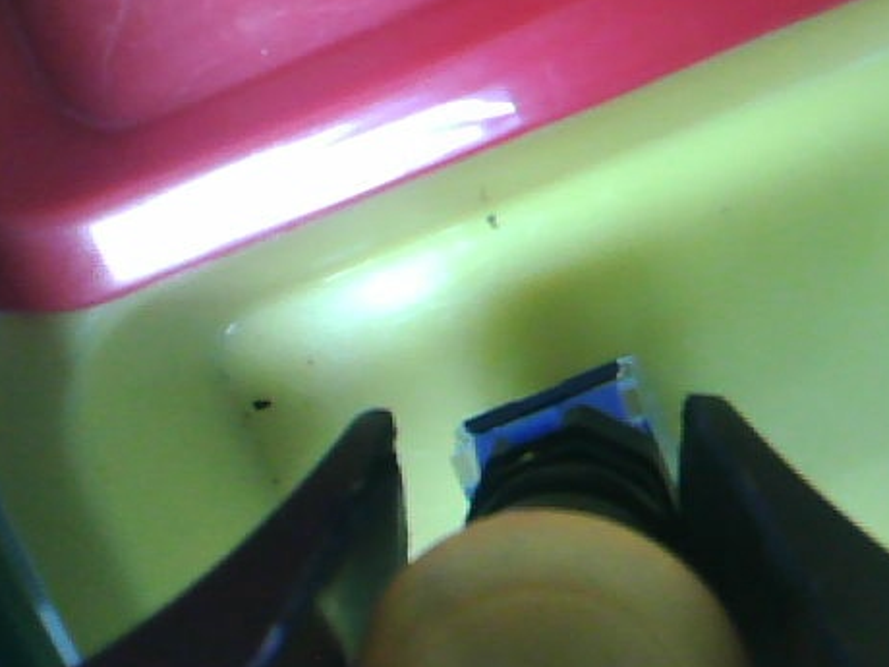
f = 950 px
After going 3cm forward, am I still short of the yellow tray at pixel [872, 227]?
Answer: Yes
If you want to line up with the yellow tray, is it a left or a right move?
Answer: Right
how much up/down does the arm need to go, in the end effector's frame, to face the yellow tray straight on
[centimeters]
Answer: Up 1.4cm
